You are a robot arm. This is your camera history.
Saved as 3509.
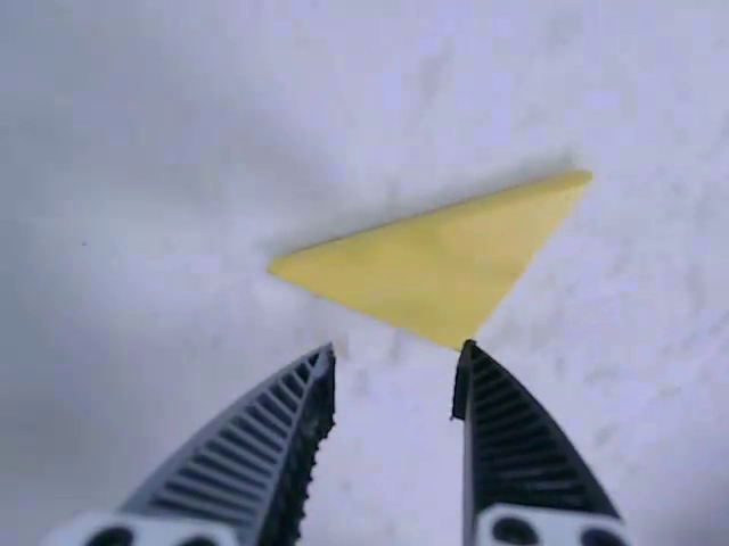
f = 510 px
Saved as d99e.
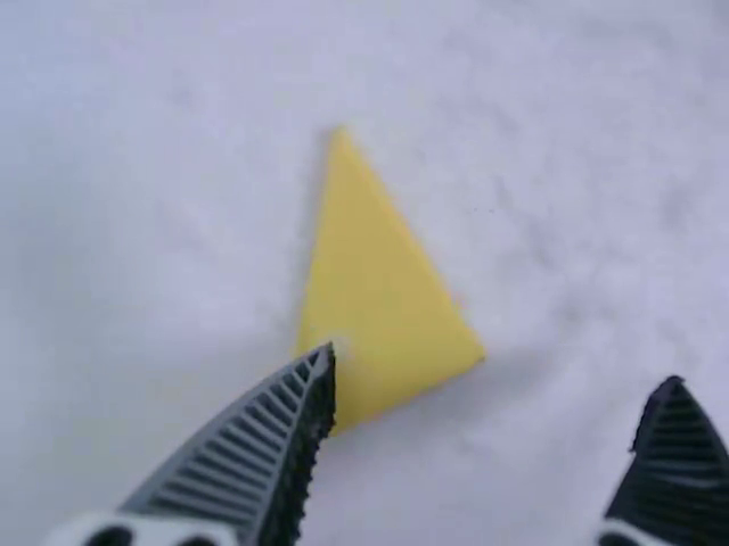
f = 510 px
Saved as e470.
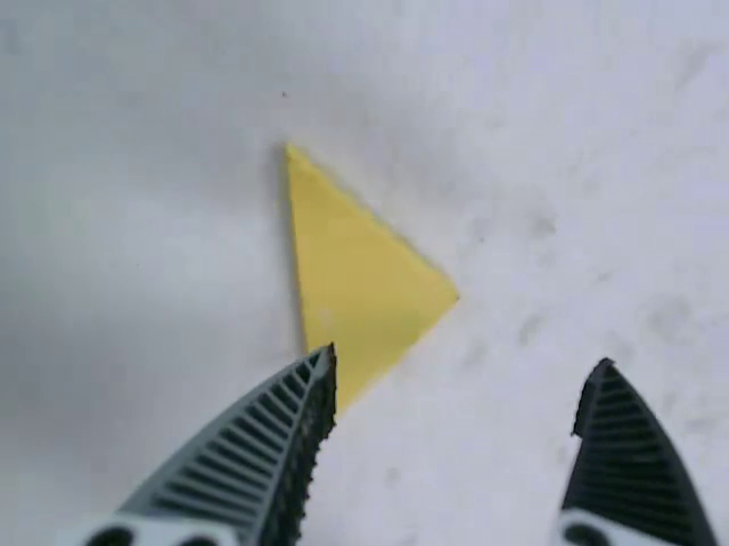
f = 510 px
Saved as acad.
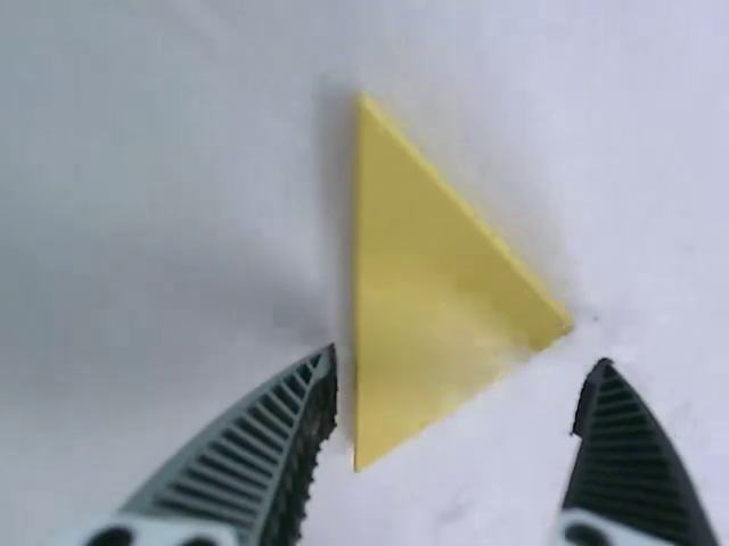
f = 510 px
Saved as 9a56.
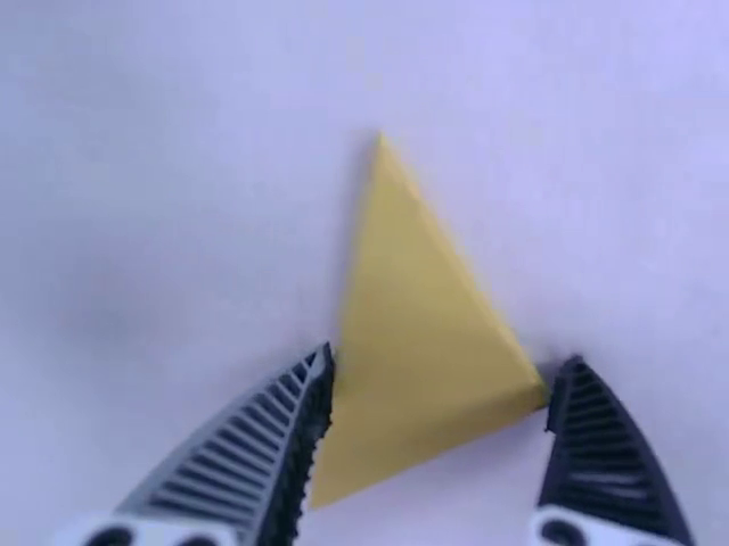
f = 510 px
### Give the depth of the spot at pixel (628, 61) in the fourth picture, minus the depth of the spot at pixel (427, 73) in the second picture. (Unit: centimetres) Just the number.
-2.1

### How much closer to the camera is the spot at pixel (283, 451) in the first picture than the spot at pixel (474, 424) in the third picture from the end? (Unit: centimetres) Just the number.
9.3

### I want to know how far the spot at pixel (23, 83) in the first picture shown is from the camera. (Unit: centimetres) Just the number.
14.2

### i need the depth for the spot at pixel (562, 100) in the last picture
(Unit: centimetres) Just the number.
9.9

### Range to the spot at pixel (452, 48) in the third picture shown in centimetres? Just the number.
14.6

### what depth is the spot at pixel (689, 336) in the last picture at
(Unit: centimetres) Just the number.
11.1

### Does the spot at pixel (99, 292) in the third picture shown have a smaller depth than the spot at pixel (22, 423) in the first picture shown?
yes

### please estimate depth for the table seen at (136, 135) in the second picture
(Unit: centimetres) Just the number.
13.2

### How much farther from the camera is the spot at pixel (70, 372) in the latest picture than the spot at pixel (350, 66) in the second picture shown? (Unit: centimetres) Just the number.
2.7

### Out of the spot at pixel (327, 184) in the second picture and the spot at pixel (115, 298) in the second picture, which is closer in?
spot at pixel (327, 184) in the second picture

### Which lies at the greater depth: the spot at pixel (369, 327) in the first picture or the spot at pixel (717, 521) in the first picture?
spot at pixel (717, 521) in the first picture

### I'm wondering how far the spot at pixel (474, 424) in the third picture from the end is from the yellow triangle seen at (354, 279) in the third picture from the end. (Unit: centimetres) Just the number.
7.0

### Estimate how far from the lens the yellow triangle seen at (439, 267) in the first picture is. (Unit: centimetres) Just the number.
16.3

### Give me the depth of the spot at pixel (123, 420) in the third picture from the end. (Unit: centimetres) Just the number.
18.8

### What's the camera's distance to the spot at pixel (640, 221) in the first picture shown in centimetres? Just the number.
16.1

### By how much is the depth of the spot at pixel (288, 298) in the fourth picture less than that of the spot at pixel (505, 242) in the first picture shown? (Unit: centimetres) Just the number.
3.4

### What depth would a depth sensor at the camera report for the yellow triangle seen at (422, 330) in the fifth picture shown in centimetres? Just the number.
11.8

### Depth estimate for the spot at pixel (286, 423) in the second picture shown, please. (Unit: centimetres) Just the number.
10.1

